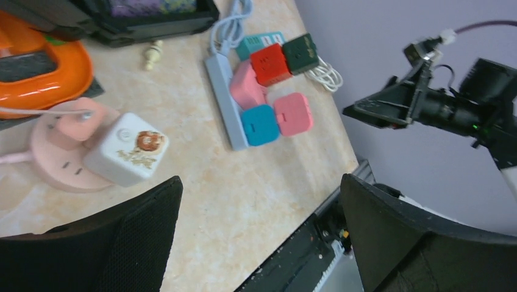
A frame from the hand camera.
The green cube seen at <299, 48> — how wide is it in reality in metres? Answer in JSON.
Answer:
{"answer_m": 0.06}
distance from camera to the pink socket seen at <291, 107> in metres? Answer in JSON.
Answer:
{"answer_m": 0.43}
How far away from the viewer does the green cube seen at <299, 48> sit in metres? Answer in JSON.
Answer:
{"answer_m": 0.47}
Width across the pink socket seen at <291, 107>, please. Use metres. Answer in JSON.
Answer:
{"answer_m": 0.06}
